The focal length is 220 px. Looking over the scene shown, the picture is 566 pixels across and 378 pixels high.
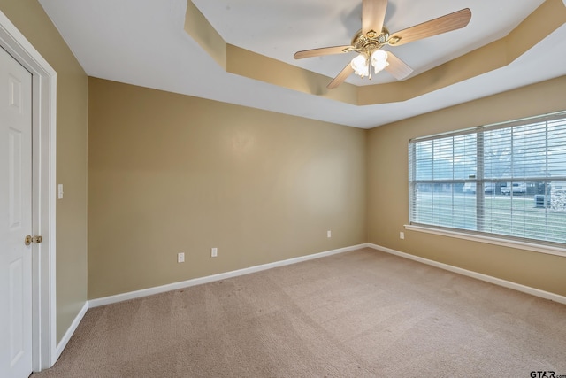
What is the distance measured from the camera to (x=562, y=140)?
2.33 metres

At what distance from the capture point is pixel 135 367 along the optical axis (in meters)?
1.54

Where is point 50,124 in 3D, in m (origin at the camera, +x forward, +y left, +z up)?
(1.51, 1.62, 0.45)

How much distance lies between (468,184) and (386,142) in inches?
57.2

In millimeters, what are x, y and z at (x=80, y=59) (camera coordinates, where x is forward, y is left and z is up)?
(1949, 1825, 1166)

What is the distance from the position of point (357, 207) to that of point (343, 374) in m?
3.19

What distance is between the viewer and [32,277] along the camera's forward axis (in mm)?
1440

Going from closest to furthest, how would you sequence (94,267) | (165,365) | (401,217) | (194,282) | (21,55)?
(21,55), (165,365), (94,267), (194,282), (401,217)

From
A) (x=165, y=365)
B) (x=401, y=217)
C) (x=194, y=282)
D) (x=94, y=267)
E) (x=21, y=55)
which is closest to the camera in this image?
(x=21, y=55)

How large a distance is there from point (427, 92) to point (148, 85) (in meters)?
3.33

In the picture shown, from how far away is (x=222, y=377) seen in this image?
1.46 m

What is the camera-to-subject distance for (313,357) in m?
1.62

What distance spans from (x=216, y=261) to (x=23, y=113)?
2248 millimetres

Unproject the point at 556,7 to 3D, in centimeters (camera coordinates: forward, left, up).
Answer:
(153, -194, 128)

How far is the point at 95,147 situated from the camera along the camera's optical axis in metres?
2.27

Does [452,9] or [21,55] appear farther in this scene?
[452,9]

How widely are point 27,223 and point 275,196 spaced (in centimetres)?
251

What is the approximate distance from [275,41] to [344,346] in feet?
9.02

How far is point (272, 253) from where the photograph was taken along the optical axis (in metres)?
3.36

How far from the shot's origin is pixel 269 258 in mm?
3324

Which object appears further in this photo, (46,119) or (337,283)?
(337,283)

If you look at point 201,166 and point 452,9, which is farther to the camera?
point 201,166

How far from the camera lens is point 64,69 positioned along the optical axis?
1.72 meters
